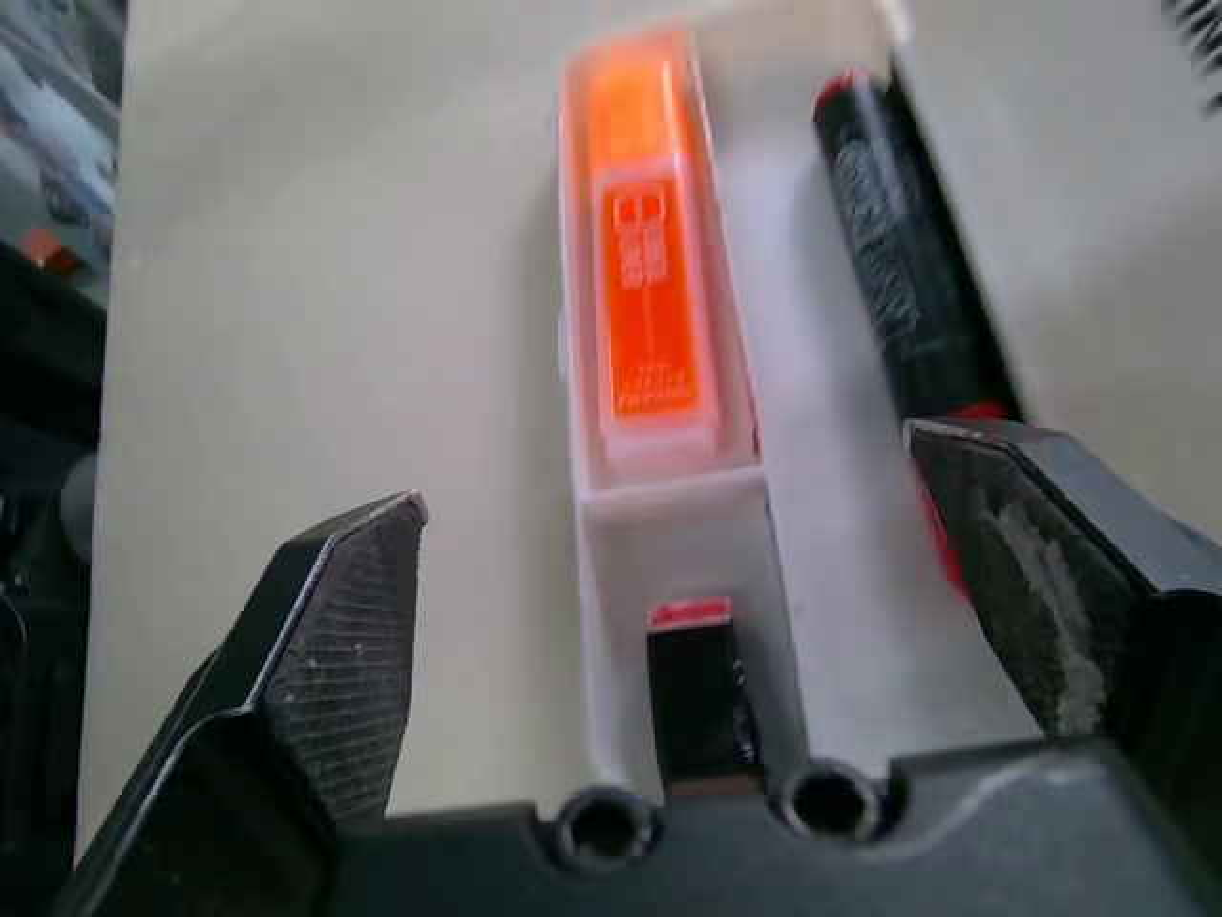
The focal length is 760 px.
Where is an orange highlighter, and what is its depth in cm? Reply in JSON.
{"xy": [659, 415], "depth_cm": 14.5}
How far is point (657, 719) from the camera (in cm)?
12.6
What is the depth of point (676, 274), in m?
0.155
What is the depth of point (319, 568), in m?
0.073
